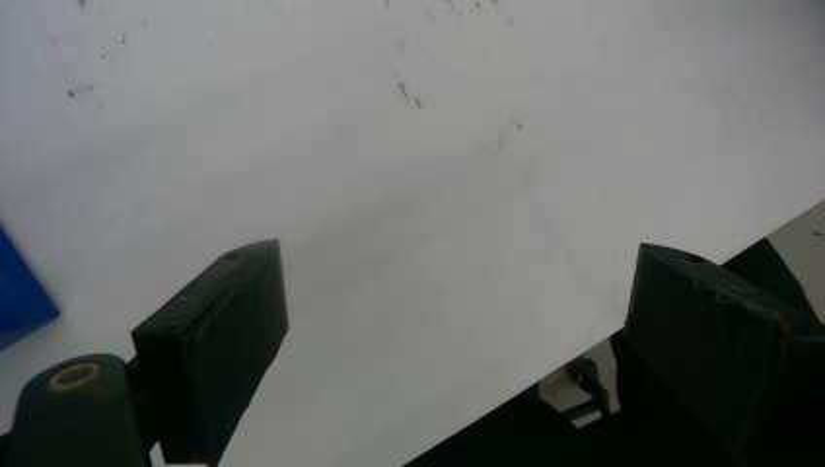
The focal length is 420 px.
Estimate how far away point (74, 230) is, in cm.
18.2
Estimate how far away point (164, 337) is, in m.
0.062
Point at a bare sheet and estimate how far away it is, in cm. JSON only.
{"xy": [409, 176], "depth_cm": 20.6}
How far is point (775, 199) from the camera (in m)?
0.243
